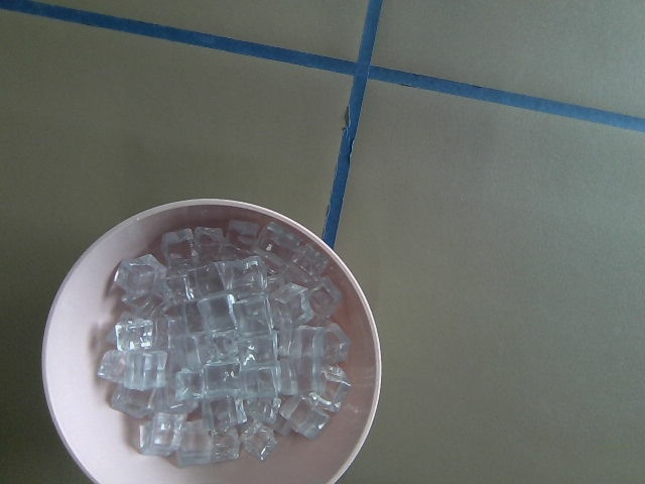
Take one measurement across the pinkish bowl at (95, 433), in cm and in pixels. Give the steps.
Physical size ≈ 20.0 cm
Edge pixels: (43, 341), (378, 341)
Size in pixels = 378 - 43 = 335 px
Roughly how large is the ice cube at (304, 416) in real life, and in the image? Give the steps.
Physical size ≈ 3.3 cm
Edge pixels: (286, 400), (321, 431)
Size in pixels = √((321 - 286)² + (431 - 400)²) = 47 px
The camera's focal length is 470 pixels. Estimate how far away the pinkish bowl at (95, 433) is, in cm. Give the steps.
Distance from the camera = focal length × physical size / size in pixels = 470 × 20.0 / 335 = 28.1 cm
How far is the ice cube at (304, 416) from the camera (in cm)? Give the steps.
Distance from the camera = focal length × physical size / size in pixels = 470 × 3.3 / 47 = 33.0 cm
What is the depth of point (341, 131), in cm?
36.5
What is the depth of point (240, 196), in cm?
36.9
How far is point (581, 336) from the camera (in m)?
0.37
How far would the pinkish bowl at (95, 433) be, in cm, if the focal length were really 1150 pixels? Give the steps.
Distance from the camera = focal length × physical size / size in pixels = 1150 × 20.0 / 335 = 68.7 cm
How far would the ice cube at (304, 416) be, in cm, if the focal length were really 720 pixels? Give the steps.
Distance from the camera = focal length × physical size / size in pixels = 720 × 3.3 / 47 = 50.6 cm
